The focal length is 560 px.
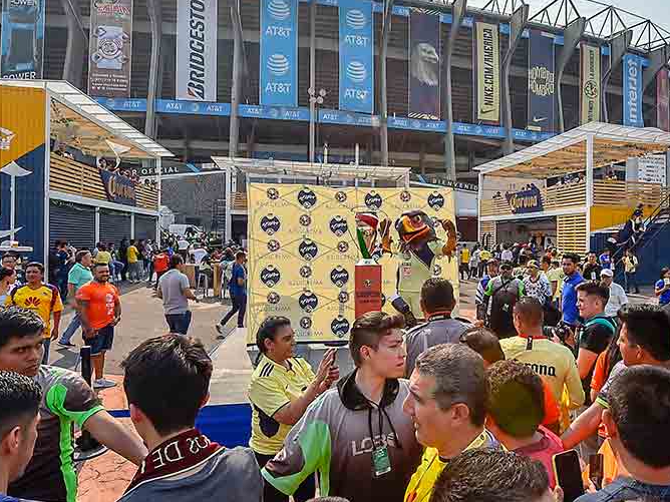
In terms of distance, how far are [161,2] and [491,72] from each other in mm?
23503

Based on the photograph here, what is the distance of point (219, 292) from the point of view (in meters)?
18.4

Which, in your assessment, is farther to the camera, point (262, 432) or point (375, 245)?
point (375, 245)

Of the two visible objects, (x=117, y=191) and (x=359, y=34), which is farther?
(x=359, y=34)

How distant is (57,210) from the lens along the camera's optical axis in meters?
19.7

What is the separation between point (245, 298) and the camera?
12377mm

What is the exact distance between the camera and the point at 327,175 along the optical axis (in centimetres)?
1439

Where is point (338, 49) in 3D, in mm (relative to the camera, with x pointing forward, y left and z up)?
(40066, -361, 14420)

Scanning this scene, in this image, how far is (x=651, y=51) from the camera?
1859 inches

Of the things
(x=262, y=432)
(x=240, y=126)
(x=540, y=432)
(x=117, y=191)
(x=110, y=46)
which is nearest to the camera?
(x=540, y=432)

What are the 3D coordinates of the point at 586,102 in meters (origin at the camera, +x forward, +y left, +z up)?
(43.08, -20.60, 12.22)

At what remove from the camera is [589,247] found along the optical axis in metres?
20.5

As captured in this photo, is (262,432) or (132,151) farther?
(132,151)

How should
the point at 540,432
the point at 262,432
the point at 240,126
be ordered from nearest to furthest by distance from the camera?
the point at 540,432, the point at 262,432, the point at 240,126

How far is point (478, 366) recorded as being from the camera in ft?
6.49

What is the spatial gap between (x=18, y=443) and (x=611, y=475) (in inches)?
83.3

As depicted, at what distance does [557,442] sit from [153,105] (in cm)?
3812

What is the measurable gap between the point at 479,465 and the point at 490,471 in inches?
1.1

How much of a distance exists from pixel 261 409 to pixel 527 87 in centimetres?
4511

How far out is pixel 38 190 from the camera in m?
17.4

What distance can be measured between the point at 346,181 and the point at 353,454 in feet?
61.3

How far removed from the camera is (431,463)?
1984 mm

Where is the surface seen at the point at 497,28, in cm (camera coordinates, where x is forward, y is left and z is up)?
(4056, -1233, 1691)
